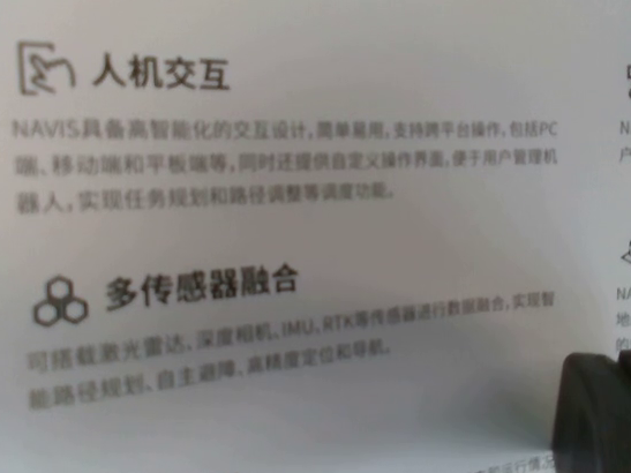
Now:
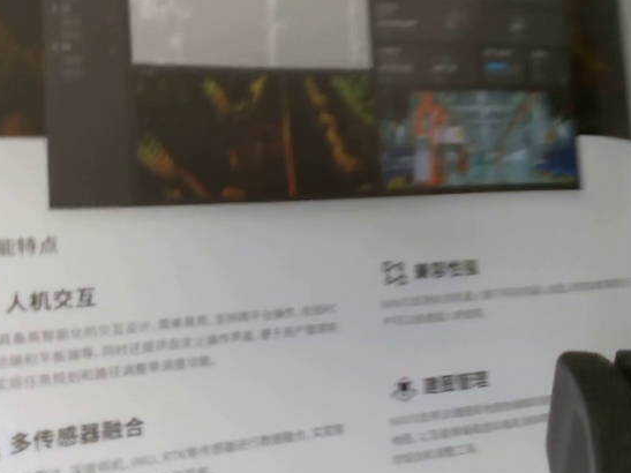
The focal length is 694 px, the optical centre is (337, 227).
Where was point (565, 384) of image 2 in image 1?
on the gripper
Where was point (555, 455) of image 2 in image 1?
on the gripper
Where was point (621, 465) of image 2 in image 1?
on the gripper
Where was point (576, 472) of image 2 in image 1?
on the gripper
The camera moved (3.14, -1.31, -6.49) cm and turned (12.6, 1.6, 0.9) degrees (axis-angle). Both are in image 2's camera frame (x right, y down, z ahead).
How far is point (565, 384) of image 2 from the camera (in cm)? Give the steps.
Same point in image 1: it moves with the camera, so can't triangulate
Estimated depth ≈ 10.7 cm
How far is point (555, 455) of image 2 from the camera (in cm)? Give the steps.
Same point in image 1: it moves with the camera, so can't triangulate
Estimated depth ≈ 11.3 cm
